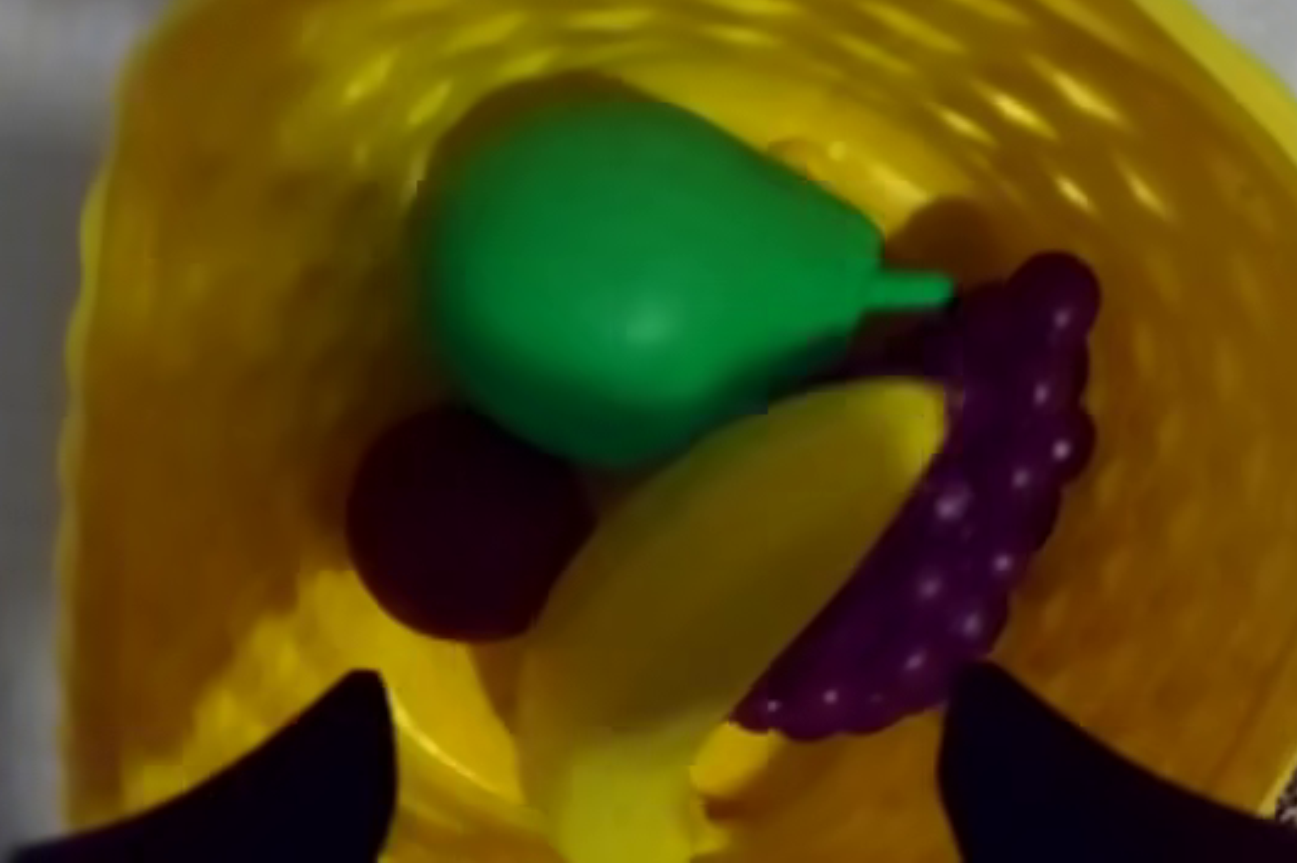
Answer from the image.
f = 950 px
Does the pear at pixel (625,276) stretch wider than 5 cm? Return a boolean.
true

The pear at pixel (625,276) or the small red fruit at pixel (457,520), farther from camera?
the small red fruit

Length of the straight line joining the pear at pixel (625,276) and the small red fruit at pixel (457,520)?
about 6.3 cm

